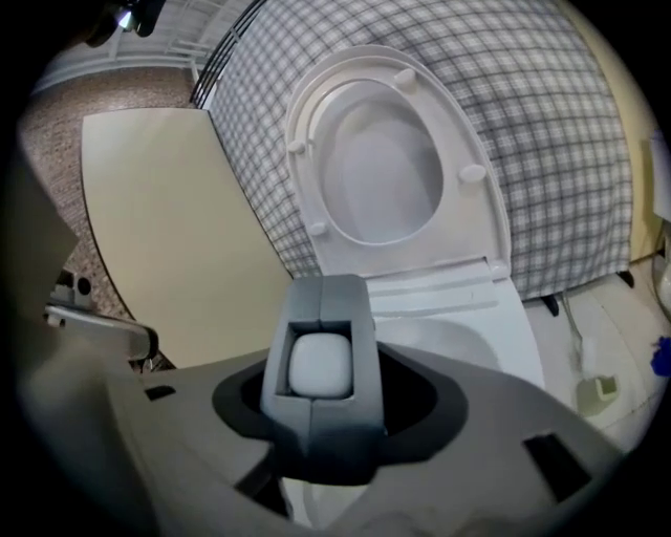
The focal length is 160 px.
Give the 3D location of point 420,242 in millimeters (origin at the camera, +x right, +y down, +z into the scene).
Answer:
(146, -41, 252)

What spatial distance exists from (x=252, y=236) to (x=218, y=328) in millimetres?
589

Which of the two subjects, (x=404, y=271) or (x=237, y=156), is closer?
(x=404, y=271)

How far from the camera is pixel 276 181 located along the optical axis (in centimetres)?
72.3

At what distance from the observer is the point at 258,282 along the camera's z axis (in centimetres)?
93.1

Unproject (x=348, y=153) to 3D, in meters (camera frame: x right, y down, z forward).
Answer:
(0.027, -0.246, 0.303)

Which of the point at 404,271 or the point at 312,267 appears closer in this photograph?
the point at 404,271

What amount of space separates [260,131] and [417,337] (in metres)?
1.007

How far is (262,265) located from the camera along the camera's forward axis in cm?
97.6

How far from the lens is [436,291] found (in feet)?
0.811

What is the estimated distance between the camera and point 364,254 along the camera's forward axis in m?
0.318

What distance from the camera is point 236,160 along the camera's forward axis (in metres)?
0.808

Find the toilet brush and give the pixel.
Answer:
[596,395]

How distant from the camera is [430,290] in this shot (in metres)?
0.255

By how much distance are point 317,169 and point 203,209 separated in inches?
32.91

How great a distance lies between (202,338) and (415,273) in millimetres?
935

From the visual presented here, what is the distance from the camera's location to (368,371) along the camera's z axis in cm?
6.0

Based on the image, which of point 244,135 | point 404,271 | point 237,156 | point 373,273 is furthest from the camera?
point 237,156
